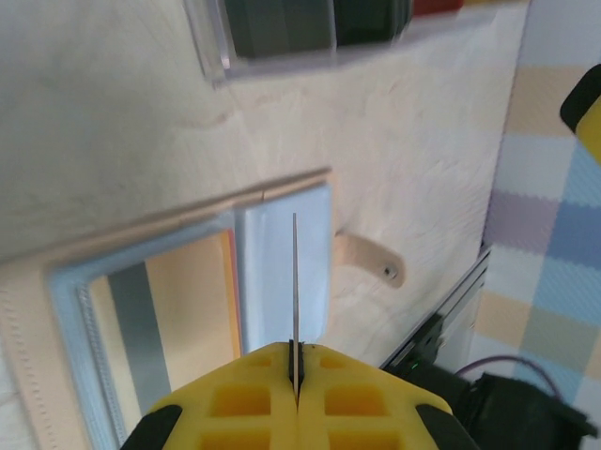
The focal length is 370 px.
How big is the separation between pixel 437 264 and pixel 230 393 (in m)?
0.375

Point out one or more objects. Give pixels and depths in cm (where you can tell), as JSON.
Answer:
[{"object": "small tan-beige folding card holder", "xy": [23, 320], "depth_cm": 10.7}, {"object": "thin credit card", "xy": [295, 282]}]

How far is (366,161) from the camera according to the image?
0.770 ft

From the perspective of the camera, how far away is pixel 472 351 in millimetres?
670

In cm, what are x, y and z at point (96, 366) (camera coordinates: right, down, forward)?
(-6.5, 4.6, 12.0)

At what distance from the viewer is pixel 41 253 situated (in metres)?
0.108

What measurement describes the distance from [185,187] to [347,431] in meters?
0.108

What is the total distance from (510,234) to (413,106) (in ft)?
1.344

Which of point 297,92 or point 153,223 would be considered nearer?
point 153,223

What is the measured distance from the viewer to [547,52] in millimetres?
479

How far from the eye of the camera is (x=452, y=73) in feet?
0.995

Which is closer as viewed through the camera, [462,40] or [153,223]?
[153,223]

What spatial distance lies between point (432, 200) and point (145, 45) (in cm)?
28.7

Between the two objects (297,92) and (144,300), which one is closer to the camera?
(144,300)

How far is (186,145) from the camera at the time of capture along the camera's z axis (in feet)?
0.445

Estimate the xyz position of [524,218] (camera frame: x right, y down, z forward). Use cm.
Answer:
(34.7, -1.1, 55.3)

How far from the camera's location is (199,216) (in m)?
0.148

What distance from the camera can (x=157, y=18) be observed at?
0.116m
